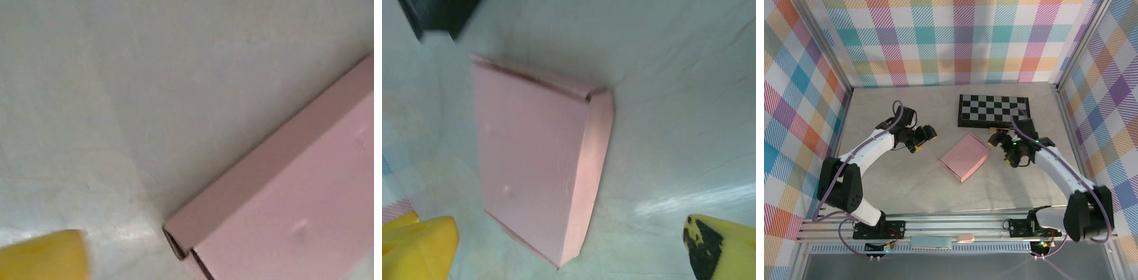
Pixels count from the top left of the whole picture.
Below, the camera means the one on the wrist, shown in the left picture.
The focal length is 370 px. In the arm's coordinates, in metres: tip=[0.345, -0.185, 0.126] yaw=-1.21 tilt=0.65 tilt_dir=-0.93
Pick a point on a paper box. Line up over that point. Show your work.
Paper box: at (321, 214)
Spot straight below the gripper: (101, 135)
Error right in the image ≈ 0.123 m
Error up in the image ≈ -0.072 m
Image right, in the arm's axes = (cos(yaw), sin(yaw)) = (cos(-1.21), sin(-1.21)) = (0.353, -0.936)
Image up, in the arm's axes = (-sin(yaw), cos(yaw)) = (0.936, 0.353)
Move = error right × image right + error up × image up = 0.123 × (0.353, -0.936) + (-0.072) × (0.936, 0.353) = (-0.024, -0.141) m
Target = tip + move = (0.345, -0.185) + (-0.024, -0.141) = (0.321, -0.326) m
Distance to move = √((-0.024)² + (-0.141)²) = 0.143 m
Lined up already (within 0.02 m)? 0.143 ≥ 0.02, so no
